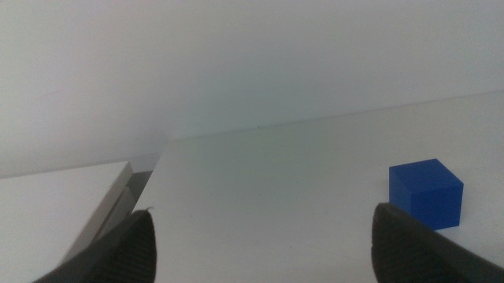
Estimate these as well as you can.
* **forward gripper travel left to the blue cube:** 7.6 inches
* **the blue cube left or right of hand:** right
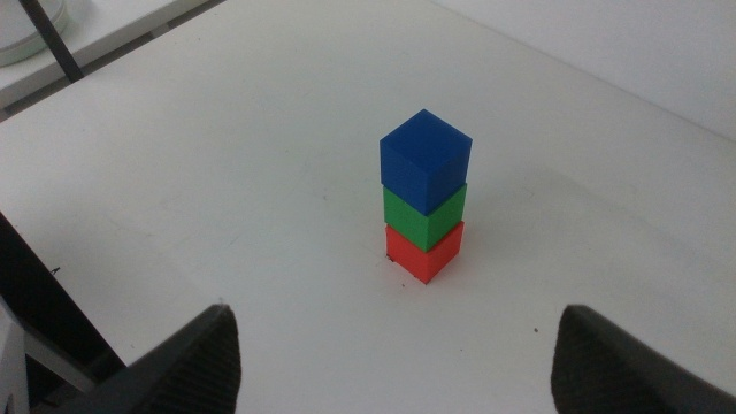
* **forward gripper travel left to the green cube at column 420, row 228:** 11.5 inches
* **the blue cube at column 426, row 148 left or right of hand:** right
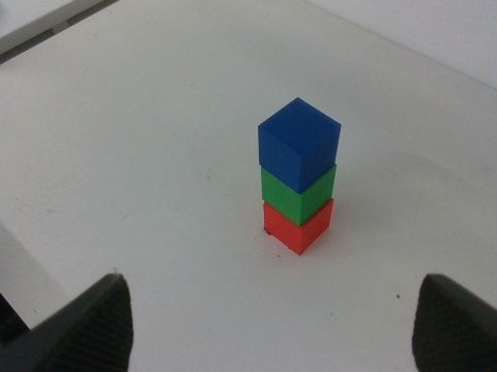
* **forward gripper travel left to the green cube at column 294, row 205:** 11.5 inches
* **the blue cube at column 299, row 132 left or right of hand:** right
